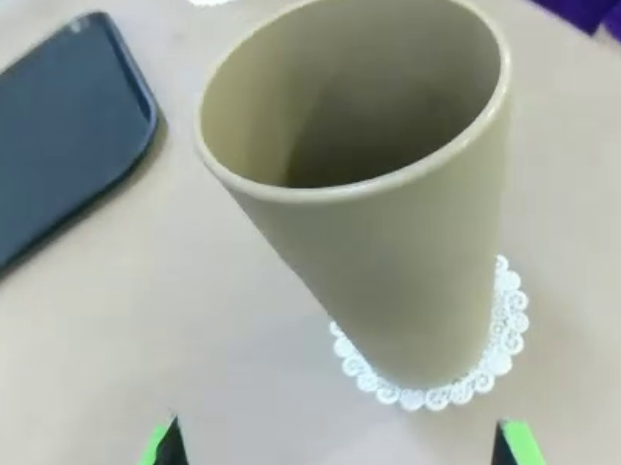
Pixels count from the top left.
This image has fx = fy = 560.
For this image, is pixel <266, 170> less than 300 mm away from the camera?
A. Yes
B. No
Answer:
A. Yes
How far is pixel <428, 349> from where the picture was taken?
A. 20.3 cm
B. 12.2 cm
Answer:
A. 20.3 cm
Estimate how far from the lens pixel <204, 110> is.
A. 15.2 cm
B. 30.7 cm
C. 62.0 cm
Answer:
A. 15.2 cm
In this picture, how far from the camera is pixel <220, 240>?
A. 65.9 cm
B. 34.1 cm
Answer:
B. 34.1 cm
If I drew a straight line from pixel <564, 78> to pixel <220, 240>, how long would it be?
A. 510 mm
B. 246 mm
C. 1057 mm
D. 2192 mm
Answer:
B. 246 mm
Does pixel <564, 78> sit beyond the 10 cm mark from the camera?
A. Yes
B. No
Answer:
A. Yes
